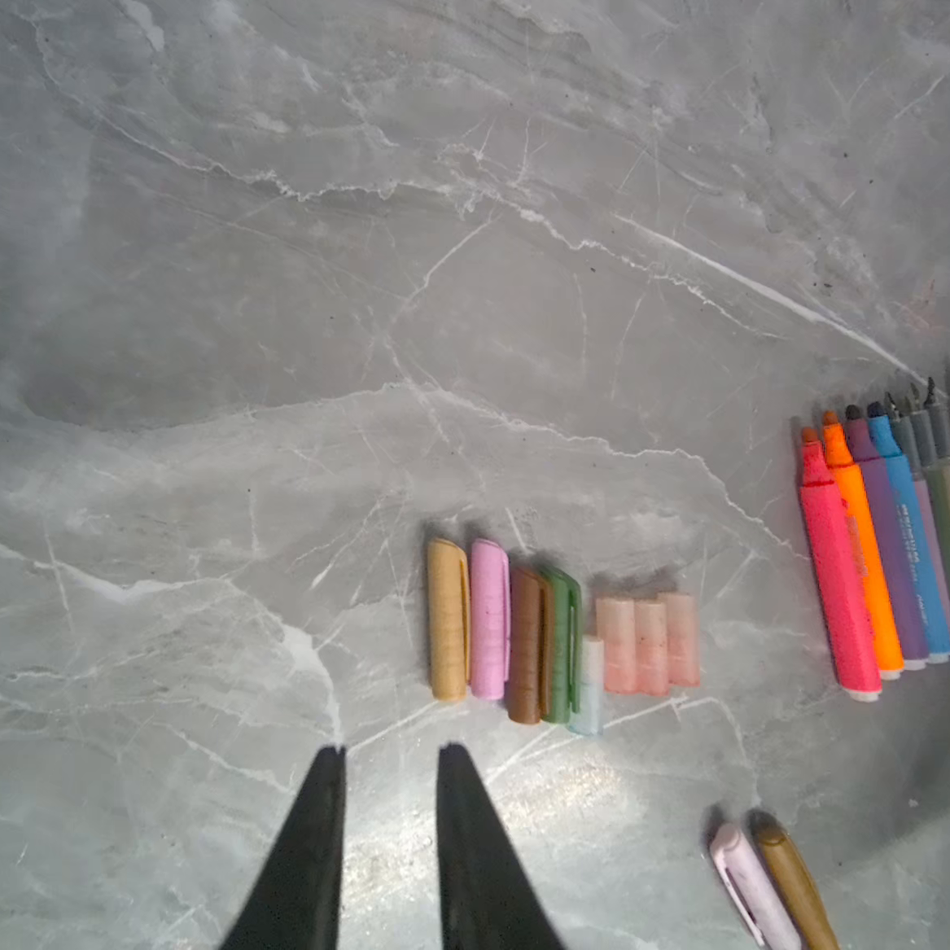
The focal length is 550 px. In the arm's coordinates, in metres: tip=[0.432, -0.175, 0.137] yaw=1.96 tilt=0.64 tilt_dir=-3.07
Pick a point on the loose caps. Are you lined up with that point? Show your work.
Loose caps: at (563, 641)
Going straight down, the gripper lands at: (318, 652)
Offset right in the picture: about 0.099 m
Offset up in the picture: about 0.002 m
Picture right, in the arm's axes = (cos(yaw), sin(yaw)) = (cos(1.96), sin(1.96)) = (-0.379, 0.925)
Picture up, in the arm's axes = (-sin(yaw), cos(yaw)) = (-0.925, -0.379)
Move = offset right * picture right + offset up * picture up = 0.099 * (-0.379, 0.925) + 0.002 * (-0.925, -0.379) = (-0.039, 0.091) m
New position = tip + move = (0.432, -0.175) + (-0.039, 0.091) = (0.393, -0.084) m
Length of the move = sqrt((-0.039)^2 + 0.091^2) = 0.099 m
Lined up (within 0.02 m)? 0.099 >= 0.02, so no
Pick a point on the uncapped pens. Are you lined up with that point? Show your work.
Uncapped pens: at (910, 536)
Going straight down, the gripper lands at: (318, 652)
Offset right in the picture: about 0.290 m
Offset up in the picture: about 0.042 m
Picture right, in the arm's axes = (cos(yaw), sin(yaw)) = (cos(1.96), sin(1.96)) = (-0.379, 0.925)
Picture up, in the arm's axes = (-sin(yaw), cos(yaw)) = (-0.925, -0.379)
Move = offset right * picture right + offset up * picture up = 0.290 * (-0.379, 0.925) + 0.042 * (-0.925, -0.379) = (-0.149, 0.252) m
New position = tip + move = (0.432, -0.175) + (-0.149, 0.252) = (0.283, 0.077) m
Length of the move = sqrt((-0.149)^2 + 0.252^2) = 0.293 m
Lined up (within 0.02 m)? 0.293 >= 0.02, so no
